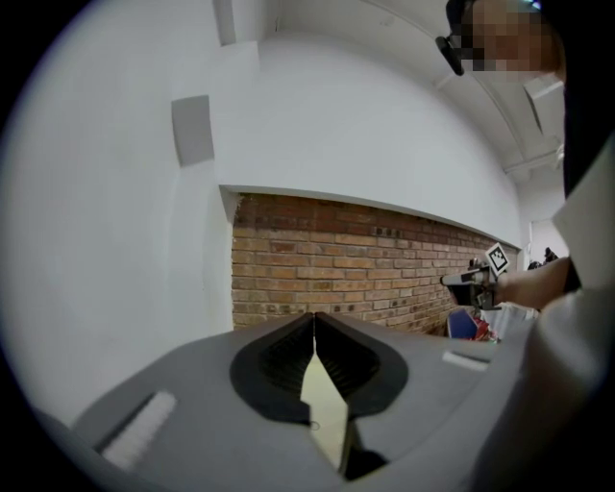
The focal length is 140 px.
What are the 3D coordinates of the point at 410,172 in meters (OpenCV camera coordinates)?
(0.516, -0.369, 0.603)

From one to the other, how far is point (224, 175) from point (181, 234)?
0.26m

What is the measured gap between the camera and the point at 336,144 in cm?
53.3

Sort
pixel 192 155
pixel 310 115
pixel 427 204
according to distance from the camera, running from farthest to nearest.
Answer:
pixel 427 204
pixel 310 115
pixel 192 155

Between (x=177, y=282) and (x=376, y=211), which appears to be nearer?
(x=177, y=282)

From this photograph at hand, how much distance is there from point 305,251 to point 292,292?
201 mm

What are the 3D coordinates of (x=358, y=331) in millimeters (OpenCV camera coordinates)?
(28, 49, 73)

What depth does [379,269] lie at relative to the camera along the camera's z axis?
2.385ft

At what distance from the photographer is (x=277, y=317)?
2.073 feet

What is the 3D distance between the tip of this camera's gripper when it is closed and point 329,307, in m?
0.63

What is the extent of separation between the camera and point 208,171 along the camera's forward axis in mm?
409

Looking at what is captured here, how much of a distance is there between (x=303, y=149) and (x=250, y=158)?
20.6 cm

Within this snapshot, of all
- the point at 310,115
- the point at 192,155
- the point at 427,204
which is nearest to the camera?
the point at 192,155

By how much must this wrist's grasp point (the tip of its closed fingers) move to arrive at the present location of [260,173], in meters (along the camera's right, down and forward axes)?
(-0.184, -0.314, 0.372)

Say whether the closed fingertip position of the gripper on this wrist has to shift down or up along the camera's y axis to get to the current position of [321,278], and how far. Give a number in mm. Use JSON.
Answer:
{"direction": "down", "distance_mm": 105}

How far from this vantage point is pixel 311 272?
66.5 centimetres

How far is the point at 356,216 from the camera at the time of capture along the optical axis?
2.323 feet

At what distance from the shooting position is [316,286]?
2.190 feet

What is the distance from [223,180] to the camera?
0.46 meters

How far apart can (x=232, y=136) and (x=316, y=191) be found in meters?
0.41

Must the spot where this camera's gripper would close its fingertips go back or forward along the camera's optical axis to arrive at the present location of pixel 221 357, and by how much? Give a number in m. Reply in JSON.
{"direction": "back", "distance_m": 0.066}

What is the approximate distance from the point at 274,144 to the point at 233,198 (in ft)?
0.95

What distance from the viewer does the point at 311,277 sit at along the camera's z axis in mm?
665

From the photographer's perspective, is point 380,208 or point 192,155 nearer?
point 192,155

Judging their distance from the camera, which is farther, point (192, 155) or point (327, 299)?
point (327, 299)

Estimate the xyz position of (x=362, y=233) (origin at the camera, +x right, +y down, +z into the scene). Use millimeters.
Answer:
(274, -60, 714)

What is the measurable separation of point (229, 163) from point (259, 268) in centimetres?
44.9
